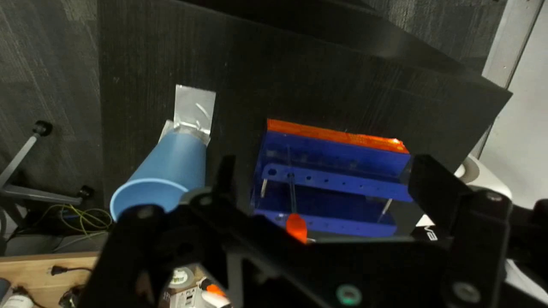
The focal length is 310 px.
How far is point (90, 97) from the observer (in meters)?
1.294

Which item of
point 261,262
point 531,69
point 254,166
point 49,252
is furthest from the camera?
point 49,252

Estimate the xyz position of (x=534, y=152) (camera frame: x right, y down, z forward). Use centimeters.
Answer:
(94.2, -1.2, 114.0)

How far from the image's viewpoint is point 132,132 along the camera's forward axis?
40.6 centimetres

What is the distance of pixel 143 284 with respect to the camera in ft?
0.251

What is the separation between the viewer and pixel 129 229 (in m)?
0.095

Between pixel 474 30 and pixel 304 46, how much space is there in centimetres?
119.0

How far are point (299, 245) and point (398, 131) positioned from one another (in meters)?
0.361

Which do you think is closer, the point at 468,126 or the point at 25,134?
the point at 468,126

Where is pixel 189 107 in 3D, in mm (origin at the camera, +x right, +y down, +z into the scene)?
(-105, -59, 386)

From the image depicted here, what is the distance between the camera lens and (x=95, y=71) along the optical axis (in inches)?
48.72

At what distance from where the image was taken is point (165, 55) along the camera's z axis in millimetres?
351

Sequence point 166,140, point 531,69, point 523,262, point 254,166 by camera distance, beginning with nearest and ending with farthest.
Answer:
point 523,262 → point 166,140 → point 254,166 → point 531,69

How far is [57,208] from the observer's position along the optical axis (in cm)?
161.5

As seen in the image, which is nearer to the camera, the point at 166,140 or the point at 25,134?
the point at 166,140

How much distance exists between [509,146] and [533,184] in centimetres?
19.4

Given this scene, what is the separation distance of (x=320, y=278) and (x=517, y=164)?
1.469 m

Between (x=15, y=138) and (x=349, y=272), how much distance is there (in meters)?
1.765

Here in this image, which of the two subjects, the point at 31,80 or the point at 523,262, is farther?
the point at 31,80

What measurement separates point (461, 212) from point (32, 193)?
5.712 ft

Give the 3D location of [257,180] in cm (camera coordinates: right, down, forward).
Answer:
(-2.2, 3.3, 41.7)

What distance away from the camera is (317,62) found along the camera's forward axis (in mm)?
355

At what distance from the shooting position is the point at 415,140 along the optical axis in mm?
412
